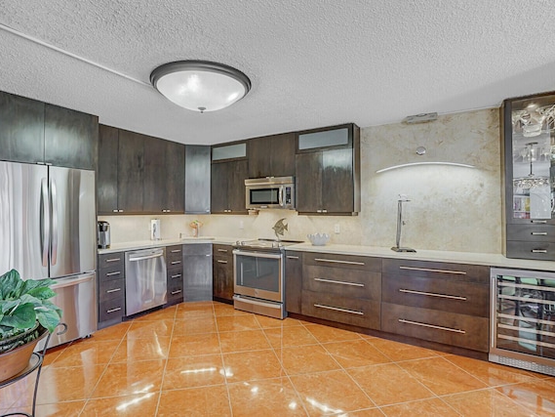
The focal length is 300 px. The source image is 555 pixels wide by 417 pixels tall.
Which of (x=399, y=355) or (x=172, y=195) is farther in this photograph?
(x=172, y=195)

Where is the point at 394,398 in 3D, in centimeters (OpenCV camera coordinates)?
(86, 140, 226)

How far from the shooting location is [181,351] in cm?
293

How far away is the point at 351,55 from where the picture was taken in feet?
7.02

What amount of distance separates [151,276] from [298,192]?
89.8 inches

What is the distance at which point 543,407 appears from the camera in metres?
2.18

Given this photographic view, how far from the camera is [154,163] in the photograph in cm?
440

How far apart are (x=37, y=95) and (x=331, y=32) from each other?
2725 millimetres

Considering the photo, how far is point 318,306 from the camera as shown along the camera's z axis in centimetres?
368

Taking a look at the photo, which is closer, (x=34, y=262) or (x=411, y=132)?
(x=34, y=262)

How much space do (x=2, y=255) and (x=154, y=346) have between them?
1.60 meters

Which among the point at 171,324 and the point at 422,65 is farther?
the point at 171,324

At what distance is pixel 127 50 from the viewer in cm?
201

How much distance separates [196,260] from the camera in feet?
14.9

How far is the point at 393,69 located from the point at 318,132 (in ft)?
5.56

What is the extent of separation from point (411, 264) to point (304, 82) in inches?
81.9

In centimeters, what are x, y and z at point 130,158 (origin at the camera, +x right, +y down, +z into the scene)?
(-201, -68, 405)

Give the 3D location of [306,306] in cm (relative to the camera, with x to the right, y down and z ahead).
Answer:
(36, 121, 376)

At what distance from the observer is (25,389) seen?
89.8 inches

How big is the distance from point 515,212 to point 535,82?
1178 mm

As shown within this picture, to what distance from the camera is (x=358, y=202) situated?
396 centimetres

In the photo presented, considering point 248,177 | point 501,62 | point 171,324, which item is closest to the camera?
point 501,62

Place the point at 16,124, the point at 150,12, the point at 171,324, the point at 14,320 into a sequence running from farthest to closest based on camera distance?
the point at 171,324
the point at 16,124
the point at 150,12
the point at 14,320
